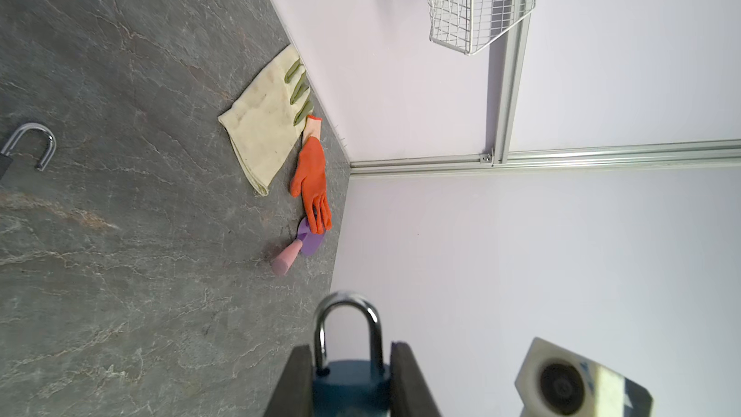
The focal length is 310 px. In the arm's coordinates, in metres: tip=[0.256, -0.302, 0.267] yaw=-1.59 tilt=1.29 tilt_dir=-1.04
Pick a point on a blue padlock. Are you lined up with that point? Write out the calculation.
Blue padlock: pixel (352, 384)
Where the gripper would land if lowered straight down: (341, 367)
Error right in the picture ≈ -0.012 m (measured in the arm's xy plane; from this camera angle, the point appears right of the landing spot)
Error up in the picture ≈ 0.002 m
Picture right, in the arm's axes = (cos(yaw), sin(yaw)) = (cos(-1.59), sin(-1.59)) = (-0.019, -1.000)
Picture up, in the arm's axes = (-sin(yaw), cos(yaw)) = (1.000, -0.019)
Move = error right × picture right + error up × picture up = -0.012 × (-0.019, -1.000) + 0.002 × (1.000, -0.019) = (0.002, 0.012) m
Target = tip + move = (0.256, -0.302) + (0.002, 0.012) = (0.258, -0.290) m
Length of the move = √(0.002² + 0.012²) = 0.012 m
Lined up (within 0.02 m)? 0.012 < 0.02, so yes
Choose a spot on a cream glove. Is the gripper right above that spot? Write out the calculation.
Cream glove: pixel (263, 121)
Where the gripper would land if lowered straight down: (341, 367)
Error right in the picture ≈ 0.307 m (measured in the arm's xy plane; from this camera angle, the point appears left of the landing spot)
Error up in the picture ≈ 0.170 m
Picture right, in the arm's axes = (cos(yaw), sin(yaw)) = (cos(-1.59), sin(-1.59)) = (-0.019, -1.000)
Picture up, in the arm's axes = (-sin(yaw), cos(yaw)) = (1.000, -0.019)
Move = error right × picture right + error up × picture up = 0.307 × (-0.019, -1.000) + 0.170 × (1.000, -0.019) = (0.164, -0.310) m
Target = tip + move = (0.256, -0.302) + (0.164, -0.310) = (0.420, -0.612) m
Length of the move = √(0.164² + (-0.310)²) = 0.351 m
Lined up (within 0.02 m)? 0.351 ≥ 0.02, so no
